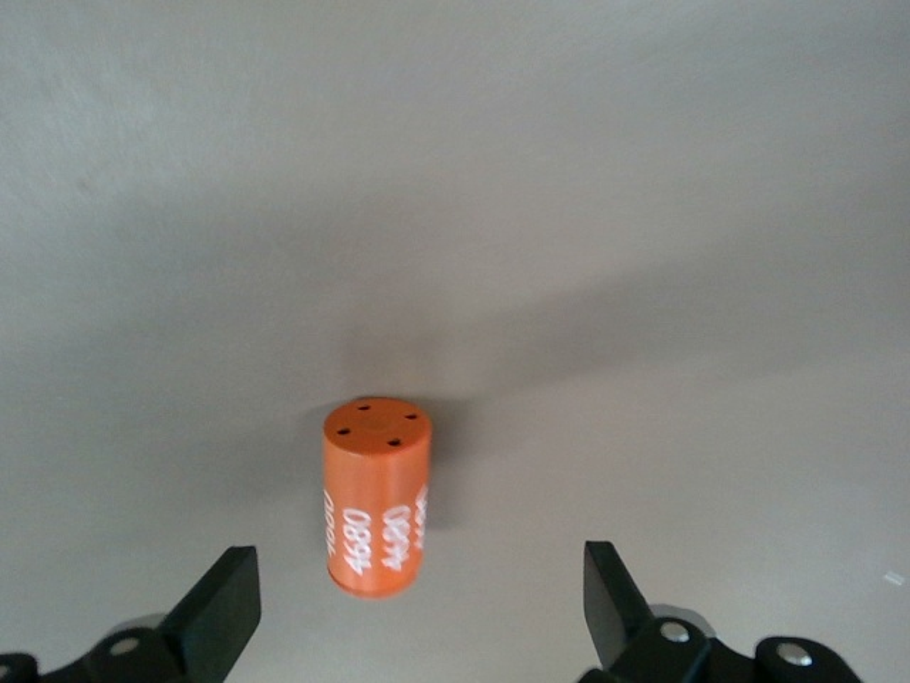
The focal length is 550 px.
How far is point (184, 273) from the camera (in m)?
0.224
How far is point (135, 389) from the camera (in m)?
0.245
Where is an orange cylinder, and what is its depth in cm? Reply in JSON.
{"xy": [374, 437], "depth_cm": 22.5}
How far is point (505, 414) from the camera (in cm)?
25.9
